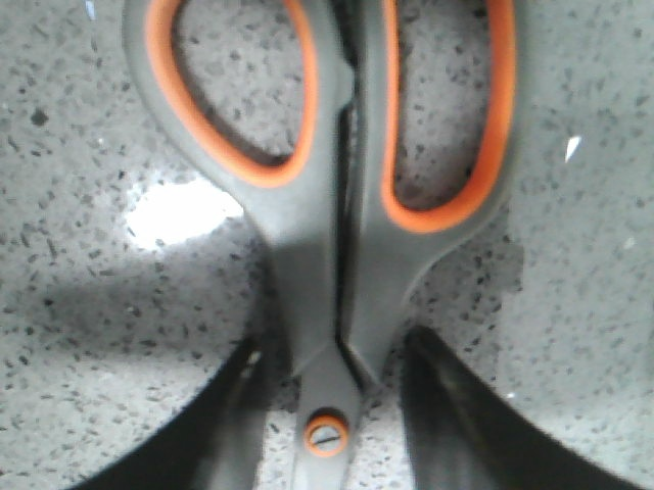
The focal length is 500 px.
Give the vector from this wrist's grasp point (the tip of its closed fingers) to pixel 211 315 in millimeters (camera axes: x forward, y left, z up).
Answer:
(3, 30, 12)

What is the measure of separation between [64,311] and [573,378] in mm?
127

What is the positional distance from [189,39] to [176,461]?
0.259ft

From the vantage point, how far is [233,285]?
119 millimetres

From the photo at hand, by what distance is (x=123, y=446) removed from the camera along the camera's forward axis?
129 mm

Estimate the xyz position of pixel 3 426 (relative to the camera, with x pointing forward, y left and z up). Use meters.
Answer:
(0.126, 0.082, -0.048)

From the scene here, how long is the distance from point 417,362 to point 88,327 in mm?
78

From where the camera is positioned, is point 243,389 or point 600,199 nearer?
point 243,389

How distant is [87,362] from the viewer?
12.2cm

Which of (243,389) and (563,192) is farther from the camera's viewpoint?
(563,192)

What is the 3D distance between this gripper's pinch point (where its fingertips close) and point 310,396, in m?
0.009

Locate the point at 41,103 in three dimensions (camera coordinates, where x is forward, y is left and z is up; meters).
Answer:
(0.106, 0.061, 0.027)

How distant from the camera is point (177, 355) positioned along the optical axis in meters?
0.123

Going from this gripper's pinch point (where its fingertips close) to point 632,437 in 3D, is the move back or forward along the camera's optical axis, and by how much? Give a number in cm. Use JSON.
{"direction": "forward", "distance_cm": 1.8}

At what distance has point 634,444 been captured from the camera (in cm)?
13.6

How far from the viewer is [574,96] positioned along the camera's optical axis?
0.110 meters

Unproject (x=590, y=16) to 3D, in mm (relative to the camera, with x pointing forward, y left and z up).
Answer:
(106, -54, 46)

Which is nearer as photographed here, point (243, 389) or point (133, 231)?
point (243, 389)

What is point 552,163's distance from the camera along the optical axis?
114 millimetres

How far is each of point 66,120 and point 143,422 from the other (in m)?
0.075

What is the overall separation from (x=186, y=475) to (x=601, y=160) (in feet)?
0.346

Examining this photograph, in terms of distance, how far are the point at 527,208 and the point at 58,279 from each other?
110mm

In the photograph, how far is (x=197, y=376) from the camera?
0.410 ft

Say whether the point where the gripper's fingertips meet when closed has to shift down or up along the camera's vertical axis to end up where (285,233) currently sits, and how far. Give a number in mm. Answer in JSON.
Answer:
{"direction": "up", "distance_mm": 32}

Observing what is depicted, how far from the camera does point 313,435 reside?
0.395ft
